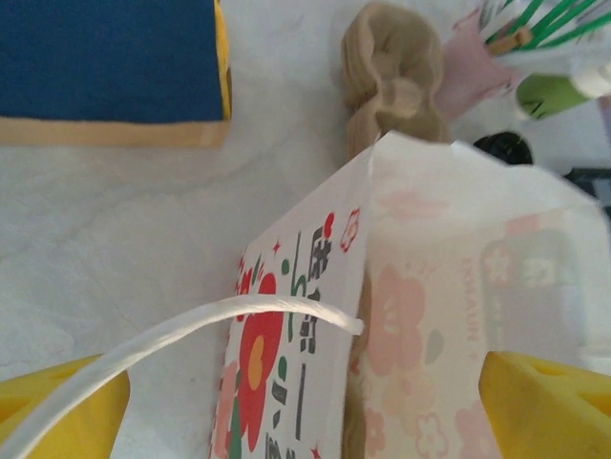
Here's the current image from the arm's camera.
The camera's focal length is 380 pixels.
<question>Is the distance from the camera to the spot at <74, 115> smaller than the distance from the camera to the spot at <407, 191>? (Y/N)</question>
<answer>N.</answer>
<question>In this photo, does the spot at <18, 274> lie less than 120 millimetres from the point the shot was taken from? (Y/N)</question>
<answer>N.</answer>
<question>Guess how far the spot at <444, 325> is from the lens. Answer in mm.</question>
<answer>250 millimetres.</answer>
